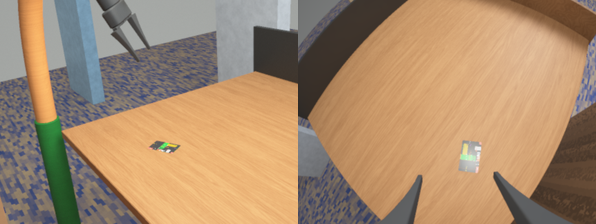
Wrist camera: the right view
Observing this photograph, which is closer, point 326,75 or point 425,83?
point 425,83

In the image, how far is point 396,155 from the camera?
0.47 metres

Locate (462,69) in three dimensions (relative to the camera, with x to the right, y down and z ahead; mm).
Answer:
(52, -138, 526)

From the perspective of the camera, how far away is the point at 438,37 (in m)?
0.59

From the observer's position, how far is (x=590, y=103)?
124.8cm

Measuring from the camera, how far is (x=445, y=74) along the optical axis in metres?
0.53

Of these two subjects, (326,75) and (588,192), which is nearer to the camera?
(588,192)

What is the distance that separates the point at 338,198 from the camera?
136.6 cm

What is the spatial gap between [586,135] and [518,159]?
2.143 ft

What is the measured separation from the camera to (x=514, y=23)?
0.56 m

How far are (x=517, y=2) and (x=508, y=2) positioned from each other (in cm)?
4.7

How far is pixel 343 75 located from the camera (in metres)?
0.62

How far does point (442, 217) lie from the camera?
1.294 feet

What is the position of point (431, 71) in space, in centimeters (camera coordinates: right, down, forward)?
(-5.4, -13.8, 54.5)

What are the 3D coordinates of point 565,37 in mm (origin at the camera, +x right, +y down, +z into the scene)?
(490, -302, 506)

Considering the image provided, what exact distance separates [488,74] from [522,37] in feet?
0.73

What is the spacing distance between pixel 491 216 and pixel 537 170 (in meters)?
0.18

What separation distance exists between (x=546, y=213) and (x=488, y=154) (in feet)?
1.17

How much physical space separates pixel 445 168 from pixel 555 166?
0.88 meters

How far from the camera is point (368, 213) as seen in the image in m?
1.28
